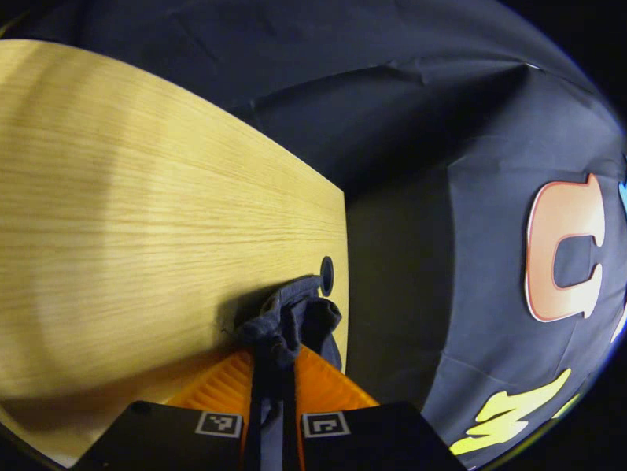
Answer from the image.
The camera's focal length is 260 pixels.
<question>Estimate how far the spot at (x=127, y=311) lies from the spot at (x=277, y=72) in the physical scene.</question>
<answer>44.0 cm</answer>
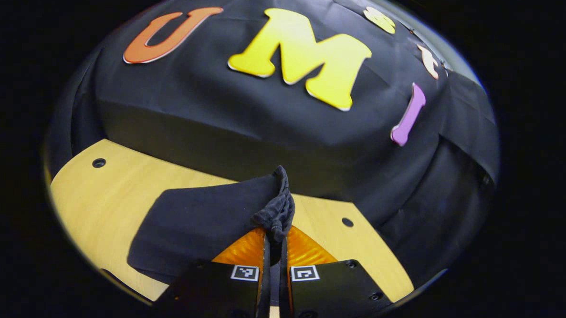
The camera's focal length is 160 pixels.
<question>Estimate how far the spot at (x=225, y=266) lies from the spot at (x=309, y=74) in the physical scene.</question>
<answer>38.3 cm</answer>
